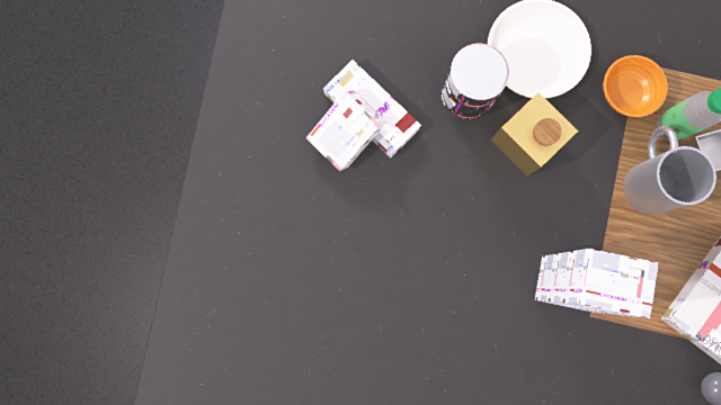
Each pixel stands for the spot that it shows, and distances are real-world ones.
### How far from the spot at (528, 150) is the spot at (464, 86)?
0.121 m.

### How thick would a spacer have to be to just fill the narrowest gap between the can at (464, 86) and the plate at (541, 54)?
0.008 m.

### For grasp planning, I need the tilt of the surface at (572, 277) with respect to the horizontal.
90 degrees.

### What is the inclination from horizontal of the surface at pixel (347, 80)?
0 degrees.

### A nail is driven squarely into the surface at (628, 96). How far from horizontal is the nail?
90 degrees.

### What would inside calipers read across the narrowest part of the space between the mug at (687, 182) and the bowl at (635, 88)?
0.028 m.

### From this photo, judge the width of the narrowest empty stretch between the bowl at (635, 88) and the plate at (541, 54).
0.026 m.

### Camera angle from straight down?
7 degrees.

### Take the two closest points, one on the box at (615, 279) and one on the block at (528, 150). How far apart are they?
0.113 m.

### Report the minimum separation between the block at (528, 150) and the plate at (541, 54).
0.010 m.

